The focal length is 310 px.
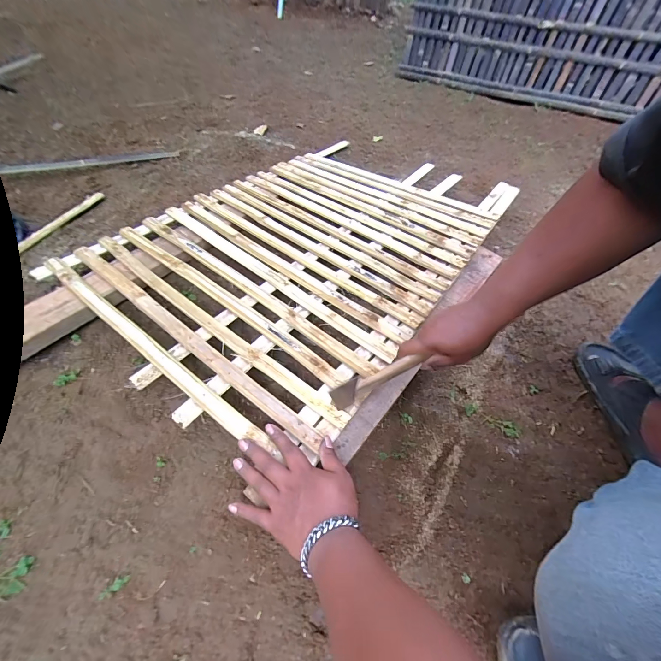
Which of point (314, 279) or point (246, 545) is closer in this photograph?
point (246, 545)

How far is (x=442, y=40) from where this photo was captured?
62.61 inches

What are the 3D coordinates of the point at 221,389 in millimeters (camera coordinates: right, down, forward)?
(-171, 92, 480)

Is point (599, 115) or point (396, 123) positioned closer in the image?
point (396, 123)

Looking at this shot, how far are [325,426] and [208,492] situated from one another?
0.619 feet

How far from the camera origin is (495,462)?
0.490 m

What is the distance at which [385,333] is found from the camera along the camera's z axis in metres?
0.556

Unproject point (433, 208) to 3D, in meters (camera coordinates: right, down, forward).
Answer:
(0.276, -0.327, 0.822)

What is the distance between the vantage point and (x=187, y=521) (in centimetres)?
41.2

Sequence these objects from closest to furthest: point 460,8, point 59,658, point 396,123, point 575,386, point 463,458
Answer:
point 59,658 < point 463,458 < point 575,386 < point 396,123 < point 460,8

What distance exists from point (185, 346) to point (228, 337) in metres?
0.074

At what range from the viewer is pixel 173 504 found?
424 mm

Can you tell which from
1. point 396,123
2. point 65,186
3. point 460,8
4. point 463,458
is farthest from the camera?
point 460,8

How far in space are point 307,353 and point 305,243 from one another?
0.311 meters

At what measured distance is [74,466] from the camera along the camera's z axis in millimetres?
441

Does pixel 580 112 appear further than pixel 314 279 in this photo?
Yes

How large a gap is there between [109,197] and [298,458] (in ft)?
2.992

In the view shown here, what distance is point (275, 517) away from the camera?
366 millimetres

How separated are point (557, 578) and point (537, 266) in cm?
30.1

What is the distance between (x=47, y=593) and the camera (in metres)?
0.358

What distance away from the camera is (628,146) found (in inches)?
10.41

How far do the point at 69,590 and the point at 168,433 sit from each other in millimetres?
196

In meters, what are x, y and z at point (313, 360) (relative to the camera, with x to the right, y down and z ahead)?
(-0.028, 0.049, 0.507)
